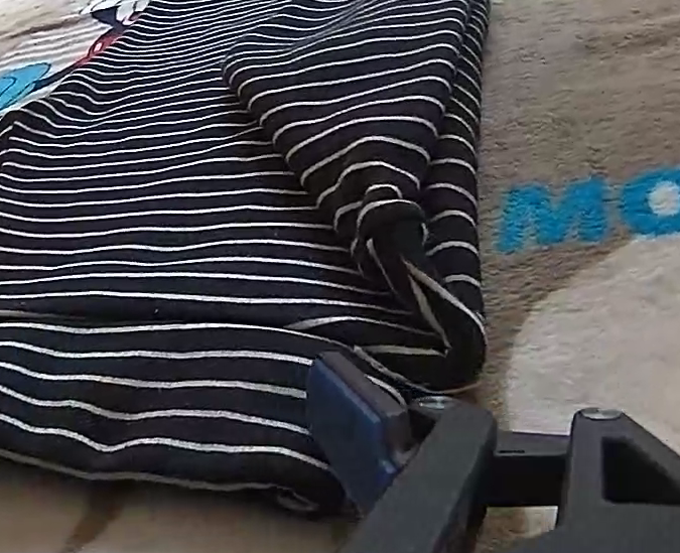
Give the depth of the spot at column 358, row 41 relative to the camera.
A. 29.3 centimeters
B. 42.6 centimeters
A

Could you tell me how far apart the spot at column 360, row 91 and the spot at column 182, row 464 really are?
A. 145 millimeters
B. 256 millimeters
A

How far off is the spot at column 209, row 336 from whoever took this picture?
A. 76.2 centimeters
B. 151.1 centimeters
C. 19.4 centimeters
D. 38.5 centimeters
C

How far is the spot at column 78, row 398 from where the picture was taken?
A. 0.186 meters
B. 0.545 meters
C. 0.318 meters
A

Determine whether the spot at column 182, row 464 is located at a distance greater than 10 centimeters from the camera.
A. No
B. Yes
B

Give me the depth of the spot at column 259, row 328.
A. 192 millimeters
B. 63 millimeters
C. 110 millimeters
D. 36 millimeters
A

